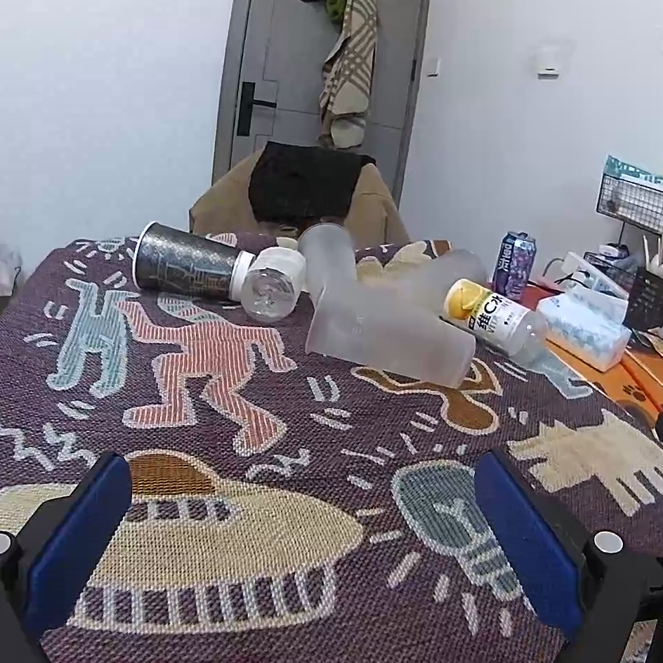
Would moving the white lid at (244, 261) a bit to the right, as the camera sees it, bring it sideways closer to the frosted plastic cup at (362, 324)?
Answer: yes
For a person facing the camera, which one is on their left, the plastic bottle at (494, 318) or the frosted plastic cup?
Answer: the plastic bottle
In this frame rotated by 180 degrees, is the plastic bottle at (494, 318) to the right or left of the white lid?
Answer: left
